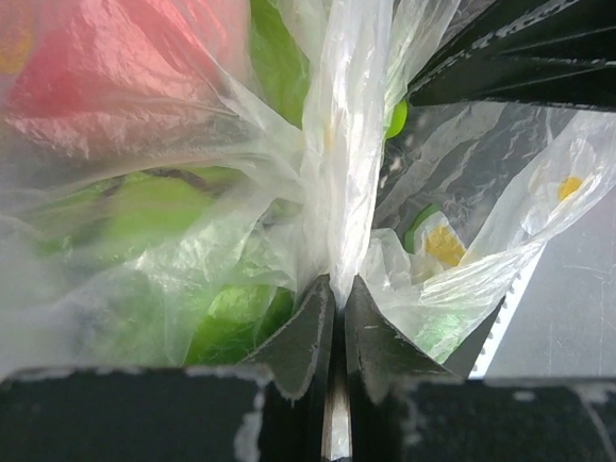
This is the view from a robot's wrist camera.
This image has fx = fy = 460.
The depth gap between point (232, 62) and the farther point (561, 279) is 0.13 m.
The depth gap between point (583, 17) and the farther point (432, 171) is 0.11 m.
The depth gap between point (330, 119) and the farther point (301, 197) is 0.03 m.
